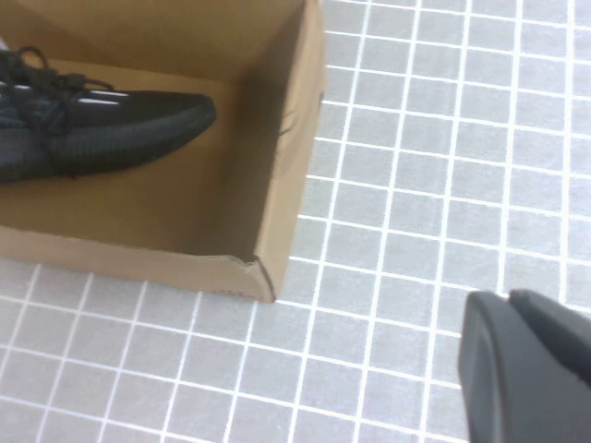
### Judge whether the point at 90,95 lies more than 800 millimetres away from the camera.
no

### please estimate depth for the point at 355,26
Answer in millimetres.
Depth: 555 millimetres.

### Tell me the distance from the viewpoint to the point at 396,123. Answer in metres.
I'd estimate 0.514 metres.

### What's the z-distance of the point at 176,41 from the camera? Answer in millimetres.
Somewhere near 492 millimetres.

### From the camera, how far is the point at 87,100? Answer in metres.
That's 0.461 metres.

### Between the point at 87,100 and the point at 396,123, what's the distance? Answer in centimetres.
That's roughly 27.1 centimetres.

